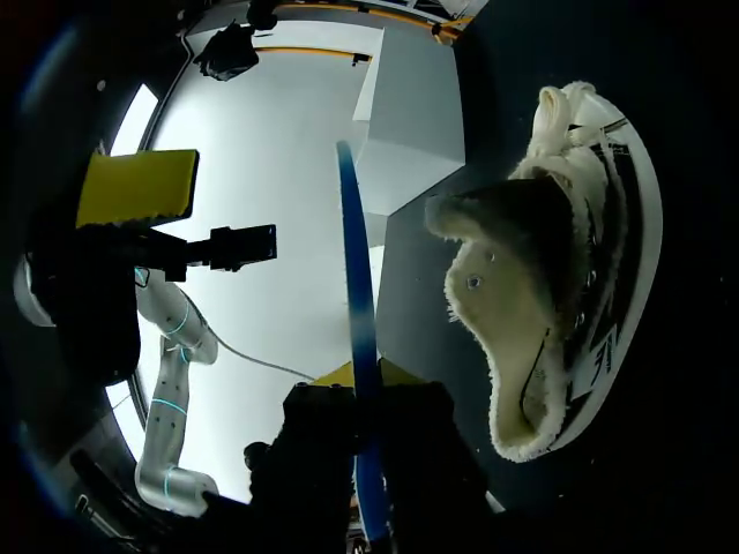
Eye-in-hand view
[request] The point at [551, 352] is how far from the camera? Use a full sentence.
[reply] Relative to the camera, the point at [551, 352] sits at a depth of 7 cm.
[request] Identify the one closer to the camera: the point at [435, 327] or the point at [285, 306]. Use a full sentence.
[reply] When the point at [435, 327] and the point at [285, 306] are compared by distance to the camera, the closer is the point at [435, 327].
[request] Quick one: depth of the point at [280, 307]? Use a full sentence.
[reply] The z-distance from the camera to the point at [280, 307] is 145 cm.
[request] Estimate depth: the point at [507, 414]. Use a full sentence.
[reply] Seen from the camera, the point at [507, 414] lies at a depth of 14 cm.
